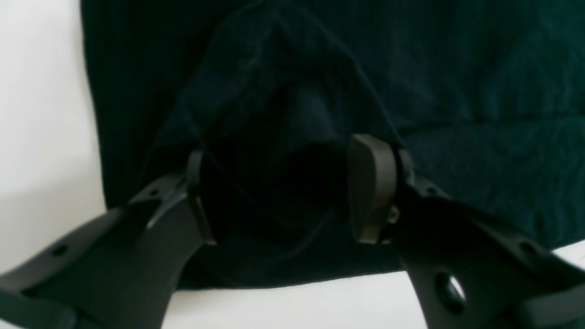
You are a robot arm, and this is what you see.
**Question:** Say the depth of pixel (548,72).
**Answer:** 13 centimetres

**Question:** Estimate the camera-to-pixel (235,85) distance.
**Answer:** 11 centimetres

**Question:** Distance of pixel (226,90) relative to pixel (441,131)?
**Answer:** 11 centimetres

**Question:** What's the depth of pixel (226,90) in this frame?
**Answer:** 11 centimetres

